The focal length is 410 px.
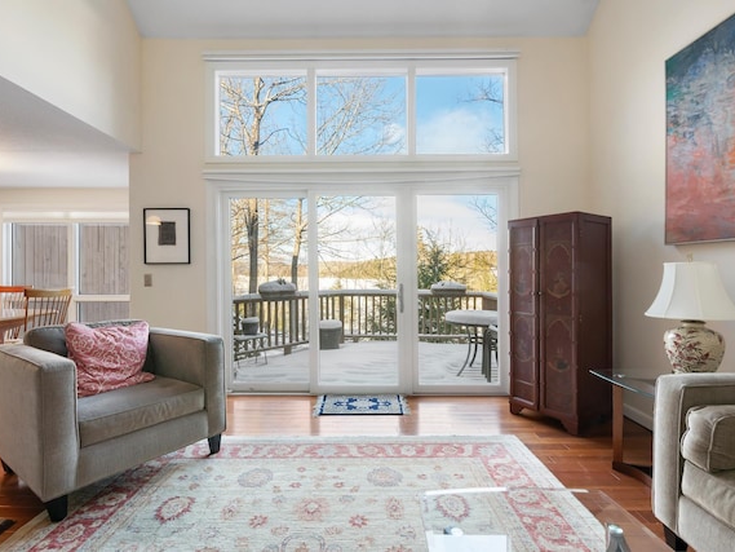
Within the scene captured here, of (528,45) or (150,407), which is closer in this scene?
(150,407)

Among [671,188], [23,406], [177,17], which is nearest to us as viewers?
[23,406]

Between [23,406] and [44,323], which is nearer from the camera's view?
[23,406]

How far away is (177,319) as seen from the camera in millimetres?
3676

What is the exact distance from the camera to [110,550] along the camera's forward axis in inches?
65.7

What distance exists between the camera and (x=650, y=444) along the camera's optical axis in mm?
2699

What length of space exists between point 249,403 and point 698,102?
149 inches

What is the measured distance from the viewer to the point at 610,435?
2854mm

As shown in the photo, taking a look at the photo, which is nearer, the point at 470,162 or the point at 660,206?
the point at 660,206

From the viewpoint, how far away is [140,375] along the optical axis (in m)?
2.48

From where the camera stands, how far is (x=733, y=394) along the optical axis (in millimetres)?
1630

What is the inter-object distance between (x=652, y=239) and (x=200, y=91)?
12.6ft

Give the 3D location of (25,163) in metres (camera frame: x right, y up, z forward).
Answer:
(-3.43, 1.12, 4.04)

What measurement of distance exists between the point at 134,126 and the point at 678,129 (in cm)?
410

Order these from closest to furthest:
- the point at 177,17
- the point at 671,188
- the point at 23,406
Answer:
the point at 23,406 → the point at 671,188 → the point at 177,17

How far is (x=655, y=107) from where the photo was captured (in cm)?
282

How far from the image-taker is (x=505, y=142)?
3.70 meters

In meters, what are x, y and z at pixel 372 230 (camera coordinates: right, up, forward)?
(0.05, 0.42, 3.77)

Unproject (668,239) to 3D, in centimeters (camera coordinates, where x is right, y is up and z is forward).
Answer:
(195, 23, 267)

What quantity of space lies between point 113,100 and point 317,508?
332cm

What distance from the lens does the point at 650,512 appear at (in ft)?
6.38

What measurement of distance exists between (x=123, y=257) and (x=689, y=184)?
19.4ft

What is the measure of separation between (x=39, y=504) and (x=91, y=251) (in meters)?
4.16
